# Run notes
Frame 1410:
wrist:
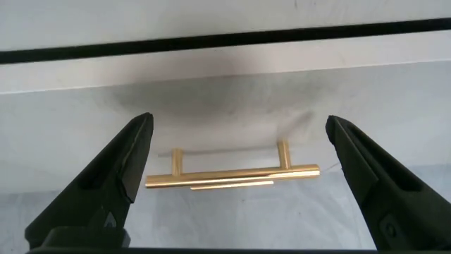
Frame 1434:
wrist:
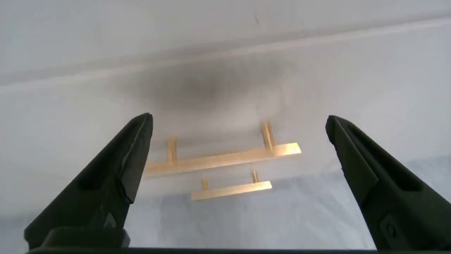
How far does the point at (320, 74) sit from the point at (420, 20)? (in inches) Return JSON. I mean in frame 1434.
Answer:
{"estimate_in": 3.4}
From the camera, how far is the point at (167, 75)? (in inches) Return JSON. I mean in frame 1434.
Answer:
{"estimate_in": 7.8}
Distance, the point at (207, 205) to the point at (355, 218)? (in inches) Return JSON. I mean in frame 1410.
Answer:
{"estimate_in": 15.6}
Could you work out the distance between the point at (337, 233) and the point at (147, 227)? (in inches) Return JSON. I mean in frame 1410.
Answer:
{"estimate_in": 19.8}
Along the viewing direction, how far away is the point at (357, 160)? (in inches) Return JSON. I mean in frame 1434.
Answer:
{"estimate_in": 3.8}
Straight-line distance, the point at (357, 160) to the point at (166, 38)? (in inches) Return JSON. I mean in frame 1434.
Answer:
{"estimate_in": 5.5}
